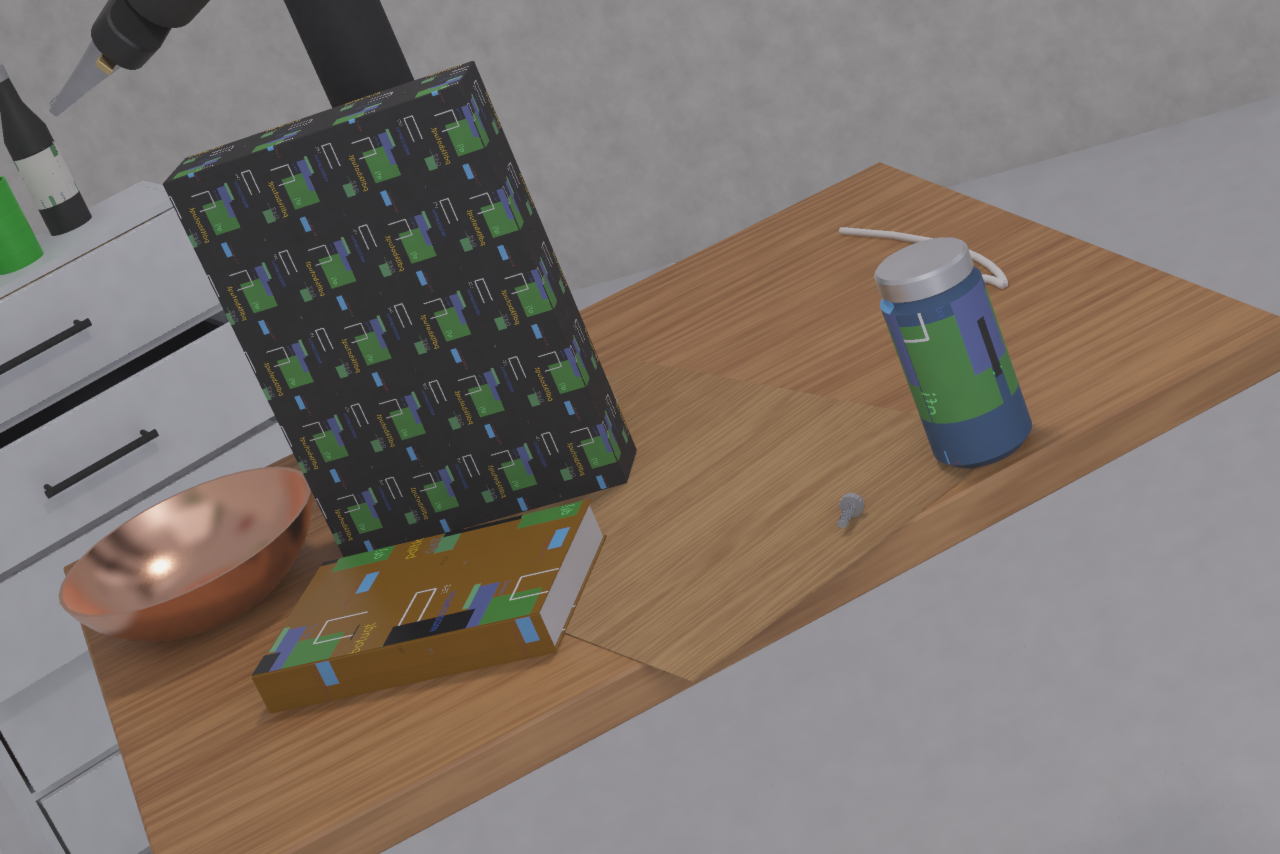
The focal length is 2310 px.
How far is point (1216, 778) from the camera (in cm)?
245.8
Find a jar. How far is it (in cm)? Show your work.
Pixel: (952, 353)
Opposite edges: (915, 243), (989, 463)
Span in pixels = sqrt((989 - 915)^2 + (463 - 243)^2) = 232 px
Physical span: about 13.3 cm
Distance from the camera = focal length * physical span / span in pixels = 2310 * 13.3 / 232 = 132.4 cm
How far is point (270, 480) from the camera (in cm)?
161.8
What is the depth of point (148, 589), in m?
1.608
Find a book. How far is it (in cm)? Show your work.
Pixel: (433, 608)
Opposite edges: (268, 648), (591, 571)
Span in pixels = sqrt((591 - 268)^2 + (648 - 571)^2) = 332 px
Physical span: about 20.3 cm
Distance from the camera = focal length * physical span / span in pixels = 2310 * 20.3 / 332 = 141.2 cm
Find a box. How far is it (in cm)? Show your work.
Pixel: (405, 313)
Opposite edges: (259, 381), (555, 257)
Span in pixels = sqrt((555 - 259)^2 + (381 - 257)^2) = 321 px
Physical span: about 21.1 cm
Distance from the camera = focal length * physical span / span in pixels = 2310 * 21.1 / 321 = 151.8 cm
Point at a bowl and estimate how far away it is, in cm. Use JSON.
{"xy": [191, 557], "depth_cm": 162.8}
